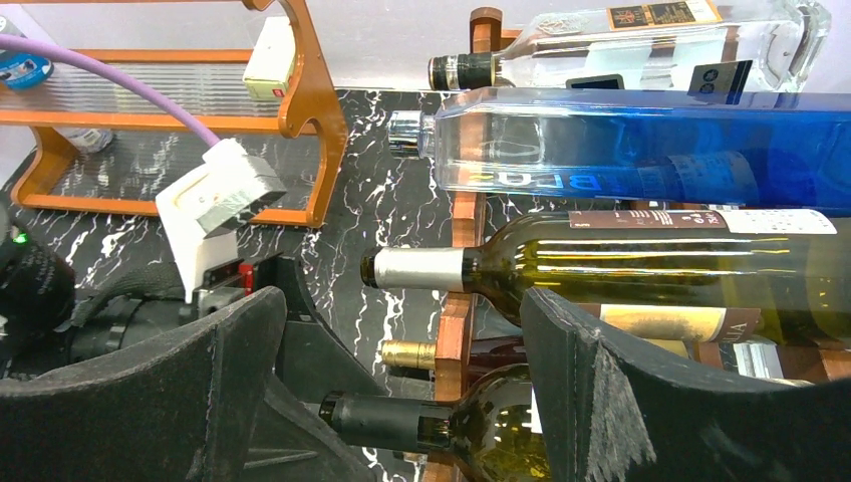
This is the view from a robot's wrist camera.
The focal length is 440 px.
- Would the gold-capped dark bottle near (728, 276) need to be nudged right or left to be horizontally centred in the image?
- Left
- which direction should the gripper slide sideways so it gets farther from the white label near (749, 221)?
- Left
